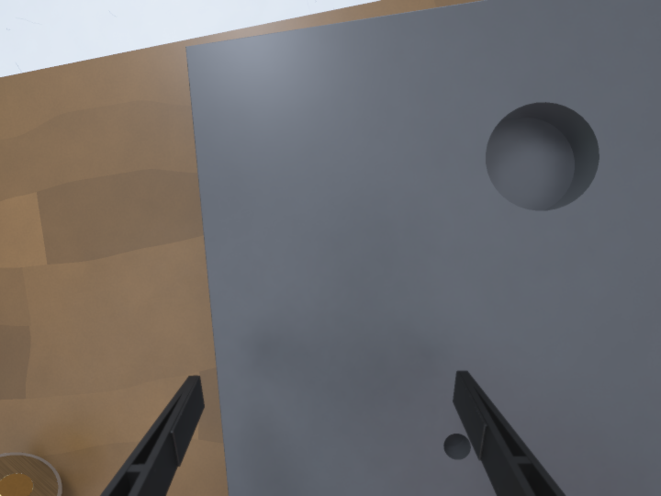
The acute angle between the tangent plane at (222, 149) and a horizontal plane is 0°.
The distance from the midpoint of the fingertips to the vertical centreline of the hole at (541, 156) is 9.7cm.
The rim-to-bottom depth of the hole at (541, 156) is 1.4cm.
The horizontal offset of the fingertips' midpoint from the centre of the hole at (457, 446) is 4.8cm.
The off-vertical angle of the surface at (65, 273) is 90°.
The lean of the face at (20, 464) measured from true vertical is 0°.
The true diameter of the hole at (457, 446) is 0.9cm.
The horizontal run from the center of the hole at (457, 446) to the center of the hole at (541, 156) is 9.9cm.
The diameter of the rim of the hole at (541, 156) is 3.5cm.
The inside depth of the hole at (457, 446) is 0.9cm.
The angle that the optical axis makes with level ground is 85°.
